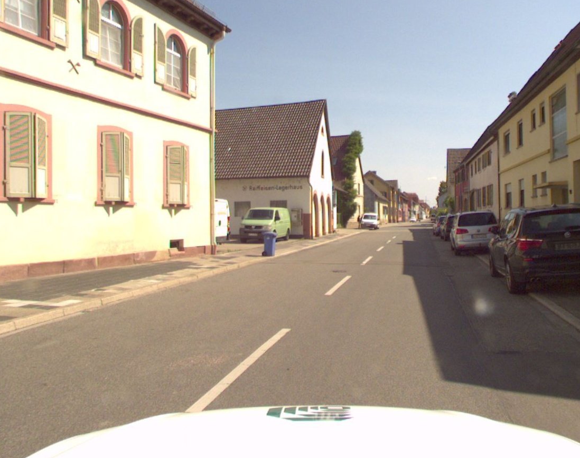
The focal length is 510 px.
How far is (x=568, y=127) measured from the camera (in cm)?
1824

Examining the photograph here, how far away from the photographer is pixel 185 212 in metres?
17.4

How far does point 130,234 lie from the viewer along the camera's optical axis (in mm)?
14902

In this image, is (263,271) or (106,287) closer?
(106,287)

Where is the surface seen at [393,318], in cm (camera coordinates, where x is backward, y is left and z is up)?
(-768, -156, -132)

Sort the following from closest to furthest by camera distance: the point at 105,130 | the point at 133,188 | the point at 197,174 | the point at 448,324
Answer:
the point at 448,324 < the point at 105,130 < the point at 133,188 < the point at 197,174

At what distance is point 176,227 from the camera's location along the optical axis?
1693cm

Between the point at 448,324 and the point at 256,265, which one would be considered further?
the point at 256,265

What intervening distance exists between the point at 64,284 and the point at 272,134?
26.8m

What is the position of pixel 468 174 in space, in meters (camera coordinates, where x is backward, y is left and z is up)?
(-44.99, -15.82, 4.82)

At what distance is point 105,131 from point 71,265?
3.66 metres

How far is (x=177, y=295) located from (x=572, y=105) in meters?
15.4

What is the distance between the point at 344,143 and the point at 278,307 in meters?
53.8

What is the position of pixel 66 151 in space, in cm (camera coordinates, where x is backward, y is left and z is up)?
(-1273, 551, 190)

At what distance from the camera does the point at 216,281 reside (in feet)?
40.3

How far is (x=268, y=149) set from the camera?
1383 inches

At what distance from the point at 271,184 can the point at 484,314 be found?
2625 centimetres

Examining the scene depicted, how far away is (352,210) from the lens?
57.0m

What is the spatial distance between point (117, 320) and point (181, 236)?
9615 mm

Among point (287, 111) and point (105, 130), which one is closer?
point (105, 130)

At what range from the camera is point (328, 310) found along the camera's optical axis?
8281 mm

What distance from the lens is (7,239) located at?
36.9 feet

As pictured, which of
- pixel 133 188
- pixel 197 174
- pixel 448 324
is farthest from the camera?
pixel 197 174
